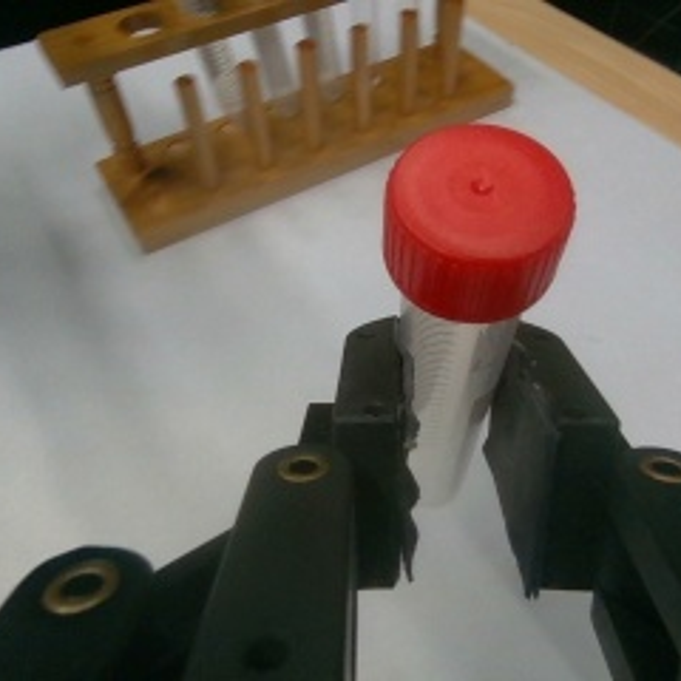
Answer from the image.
- The wooden rack at <194, 177> stays put; if you carried the red cap at <478, 191> there, would you move it right or left across the image? Format: JSON
- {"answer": "left"}
- Seen from the camera, does the red cap at <478, 191> appear closer or farther than the wooden rack at <194, 177>? Format: JSON
- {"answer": "closer"}
- Quick check: is the red cap at <478, 191> too wide for fingers that open to 3cm? Format: JSON
- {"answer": false}
